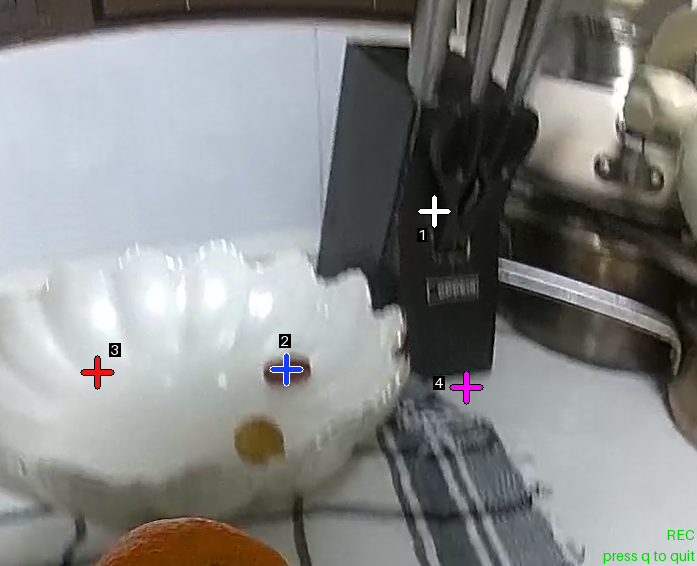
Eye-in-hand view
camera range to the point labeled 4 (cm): 43.6
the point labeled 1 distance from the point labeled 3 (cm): 25.8
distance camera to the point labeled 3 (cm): 40.8
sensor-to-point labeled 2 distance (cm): 40.3
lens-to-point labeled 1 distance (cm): 40.1
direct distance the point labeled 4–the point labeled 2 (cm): 13.2
